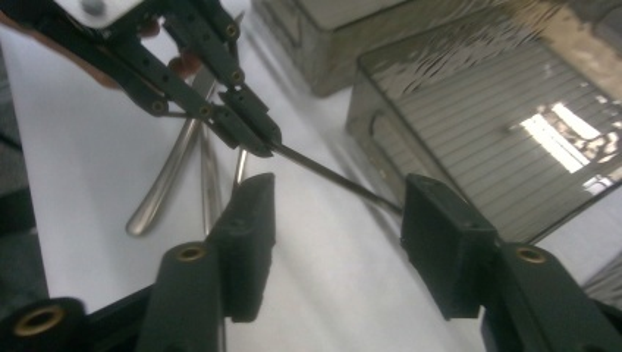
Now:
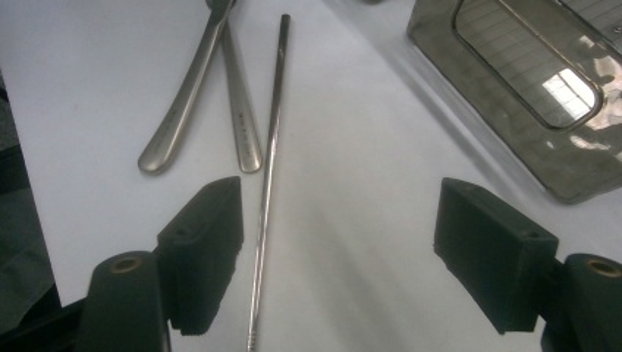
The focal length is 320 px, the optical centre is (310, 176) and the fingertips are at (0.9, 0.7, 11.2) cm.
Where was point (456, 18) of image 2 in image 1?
[373, 127]
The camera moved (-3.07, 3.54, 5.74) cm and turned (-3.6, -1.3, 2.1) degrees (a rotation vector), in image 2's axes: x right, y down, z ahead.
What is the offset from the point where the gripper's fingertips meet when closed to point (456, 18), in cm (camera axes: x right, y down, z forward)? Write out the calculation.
Match in image 1: (373, 127)
Lens distortion: small
Corrected for the turn = (373, 127) rotated by (3.6, 1.3, -2.1) degrees = (379, 103)
Parallax in y = 103 - 18 = 85 px
Pixels from centre = 103 - 176 = -73 px
Depth = (focal length · move down - pixels from centre · move ahead) / parallax = (320 · 3.54 - (-73) · 5.74) / 85 = (1132.8 - (-419.02)) / 85 = 1551.82 / 85 = 18.3 cm
Right of the camera = (x - centre x) · depth / focal length = (456 - 310) · 18.3 / 320 = 8.3 cm
Down from the camera = (y - centre y) · depth / focal length = (18 - 176) · 18.3 / 320 = -9.0 cm
From the fingertips = (right, down, depth) - fingertips = (8.3, -9.0, 18.3) - (0.9, 0.7, 11.2) = (7.4, -9.7, 7.1) cm
Would the fingertips close on that exact spot? no
